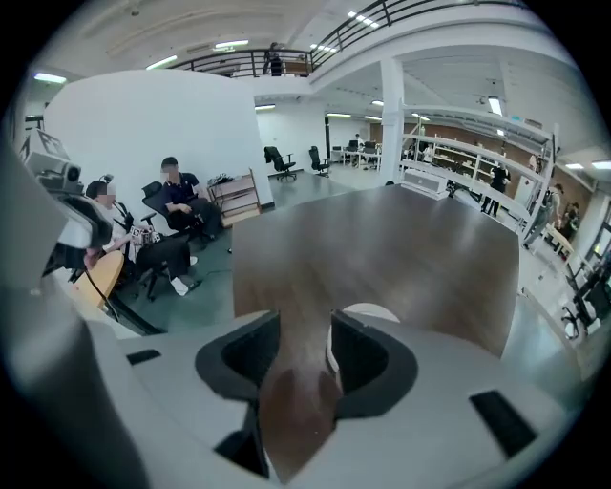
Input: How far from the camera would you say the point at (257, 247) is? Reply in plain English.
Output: The z-distance from the camera to the point at (257, 247) is 42.9 cm.
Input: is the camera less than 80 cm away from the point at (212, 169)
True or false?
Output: false
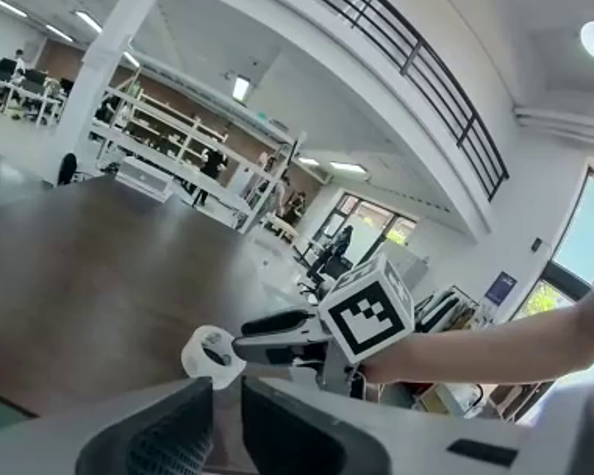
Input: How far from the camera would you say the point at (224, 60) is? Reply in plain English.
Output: The z-distance from the camera to the point at (224, 60) is 373.8 cm.
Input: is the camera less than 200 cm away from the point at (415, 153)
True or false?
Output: false
